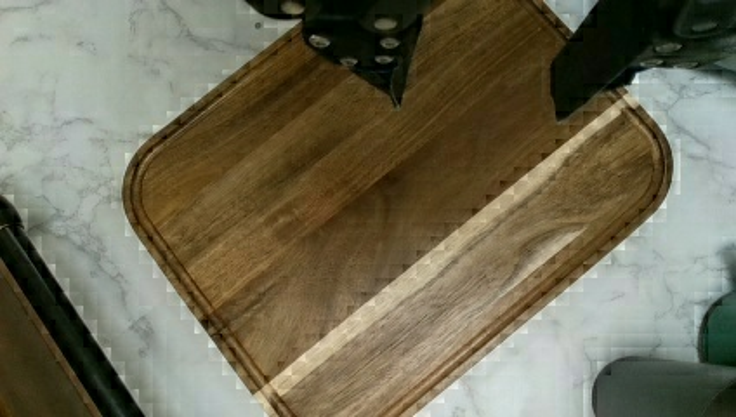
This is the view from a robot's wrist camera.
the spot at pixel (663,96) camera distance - 18.0 in
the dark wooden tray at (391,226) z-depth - 17.3 in
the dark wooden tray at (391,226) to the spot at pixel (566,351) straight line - 6.8 in
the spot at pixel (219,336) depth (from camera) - 17.0 in
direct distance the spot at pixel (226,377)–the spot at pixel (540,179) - 12.0 in
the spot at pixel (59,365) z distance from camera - 16.4 in
